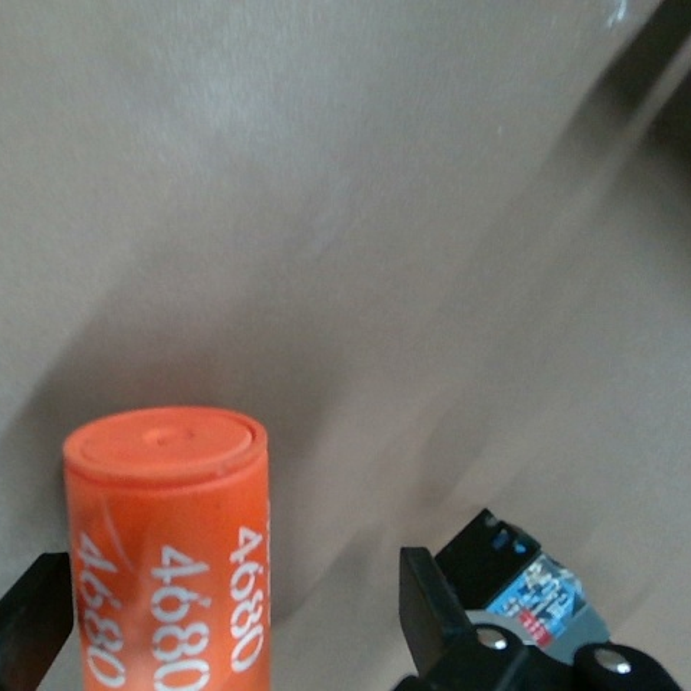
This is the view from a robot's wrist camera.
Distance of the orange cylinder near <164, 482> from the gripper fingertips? 6.6 cm
